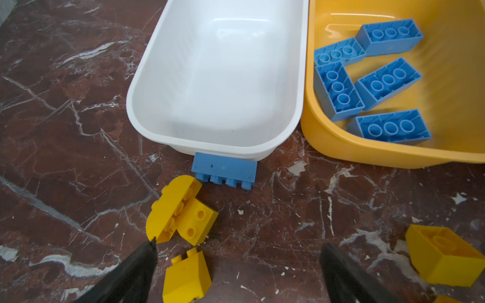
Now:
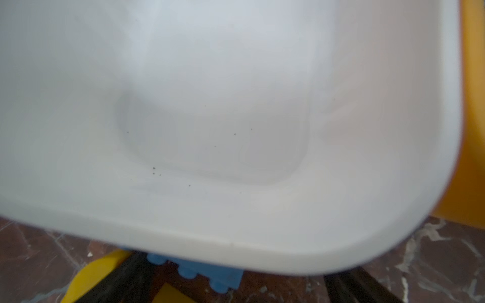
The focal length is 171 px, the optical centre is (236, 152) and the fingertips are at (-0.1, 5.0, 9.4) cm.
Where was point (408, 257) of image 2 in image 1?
[331, 186]
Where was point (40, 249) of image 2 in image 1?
[133, 181]
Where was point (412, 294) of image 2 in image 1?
[334, 205]
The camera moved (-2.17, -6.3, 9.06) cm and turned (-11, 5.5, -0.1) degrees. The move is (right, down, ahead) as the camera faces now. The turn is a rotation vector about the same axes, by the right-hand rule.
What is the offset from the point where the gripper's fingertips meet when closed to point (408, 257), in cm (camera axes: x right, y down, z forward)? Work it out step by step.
In image 1: (331, 186)
Lens distortion: small
Without the rotation = (331, 186) rotated by (11, -5.5, 0.1) degrees = (309, 152)
Disparity in y = 152 − 257 = -105 px
Pixels from centre = 152 − 152 = 0 px
Depth = (focal length × move down − pixels from centre × move ahead) ÷ disparity = (171 × (-6.3) − 0 × 9.06) ÷ (-105) = (-1077.3 − 0) ÷ (-105) = -1077.3 ÷ (-105) = 10.3 cm
Right of the camera ≈ 10.4 cm
Down from the camera ≈ 5.9 cm
Offset = (right, down, depth) − fingertips = (10.4, 5.9, 10.3) − (-0.1, 5.0, 9.4) = (10.5, 0.9, 0.9) cm
Would closing now pinch that exact spot? no
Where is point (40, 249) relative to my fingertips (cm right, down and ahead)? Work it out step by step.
In image 1: (133, 181)
Lens distortion: small
Without the rotation = (133, 181) rotated by (11, -5.5, 0.1) degrees = (111, 148)
Disparity in y = 148 − 249 = -101 px
Pixels from centre = 148 − 152 = -4 px
Depth = (focal length × move down − pixels from centre × move ahead) ÷ disparity = (171 × (-6.3) − (-4) × 9.06) ÷ (-101) = (-1077.3 − (-36.24)) ÷ (-101) = -1041.06 ÷ (-101) = 10.3 cm
Right of the camera ≈ -11.8 cm
Down from the camera ≈ 5.5 cm
Offset = (right, down, depth) − fingertips = (-11.8, 5.5, 10.3) − (-0.1, 5.0, 9.4) = (-11.7, 0.5, 0.9) cm
Would closing now pinch that exact spot? no
